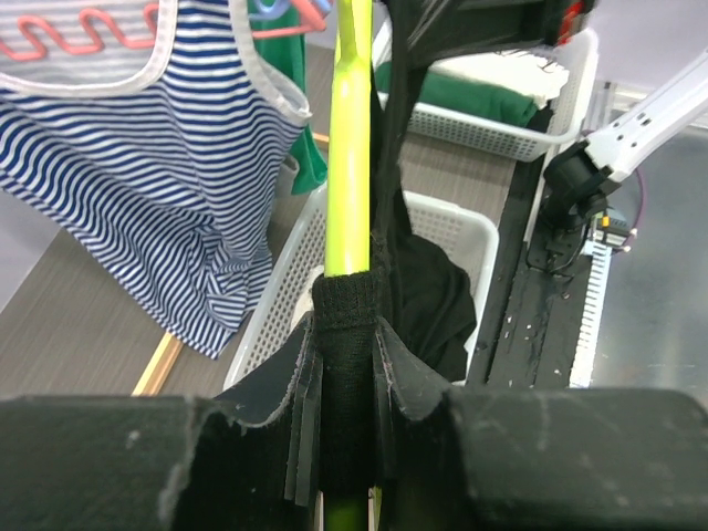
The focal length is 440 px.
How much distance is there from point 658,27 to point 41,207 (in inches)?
36.05

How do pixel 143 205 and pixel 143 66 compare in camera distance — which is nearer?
pixel 143 66

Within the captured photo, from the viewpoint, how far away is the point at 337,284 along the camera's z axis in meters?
0.110

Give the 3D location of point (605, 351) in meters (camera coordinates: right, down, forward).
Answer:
(0.350, 0.116, 0.601)

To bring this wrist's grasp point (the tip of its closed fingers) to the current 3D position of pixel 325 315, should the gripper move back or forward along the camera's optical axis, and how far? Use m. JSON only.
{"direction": "back", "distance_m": 0.039}

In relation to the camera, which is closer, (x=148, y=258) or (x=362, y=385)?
(x=362, y=385)

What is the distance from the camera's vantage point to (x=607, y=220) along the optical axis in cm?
68.1

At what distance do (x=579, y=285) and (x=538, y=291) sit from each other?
61 mm

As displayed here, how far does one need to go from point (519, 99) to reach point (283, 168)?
385 millimetres

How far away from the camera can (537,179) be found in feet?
2.388

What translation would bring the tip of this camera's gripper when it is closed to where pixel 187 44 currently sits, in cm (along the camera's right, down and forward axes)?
(-11.6, -17.7, 15.7)

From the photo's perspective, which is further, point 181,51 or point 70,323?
point 70,323

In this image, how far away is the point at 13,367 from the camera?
652mm

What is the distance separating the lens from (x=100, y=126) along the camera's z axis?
0.385 metres

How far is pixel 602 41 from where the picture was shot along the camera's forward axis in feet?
2.438

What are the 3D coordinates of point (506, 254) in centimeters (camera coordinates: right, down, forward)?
(23.6, -2.0, 67.7)

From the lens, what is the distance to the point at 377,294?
0.376ft

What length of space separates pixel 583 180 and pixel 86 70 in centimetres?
55.3

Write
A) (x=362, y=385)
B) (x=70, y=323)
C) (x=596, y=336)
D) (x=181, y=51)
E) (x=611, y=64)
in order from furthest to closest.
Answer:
(x=611, y=64) > (x=70, y=323) > (x=596, y=336) > (x=181, y=51) > (x=362, y=385)

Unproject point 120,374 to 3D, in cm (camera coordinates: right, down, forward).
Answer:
(-34.7, 15.7, 63.7)

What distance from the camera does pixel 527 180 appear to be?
72.8 centimetres

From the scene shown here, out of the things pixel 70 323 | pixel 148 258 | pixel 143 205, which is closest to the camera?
pixel 143 205

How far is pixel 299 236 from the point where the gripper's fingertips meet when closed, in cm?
45.3

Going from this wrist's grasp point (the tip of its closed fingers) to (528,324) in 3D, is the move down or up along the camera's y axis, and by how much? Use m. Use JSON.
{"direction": "down", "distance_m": 0.063}

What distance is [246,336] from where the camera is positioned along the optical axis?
20.92 inches

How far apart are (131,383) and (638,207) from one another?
82.5 cm

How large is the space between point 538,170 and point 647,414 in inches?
30.70
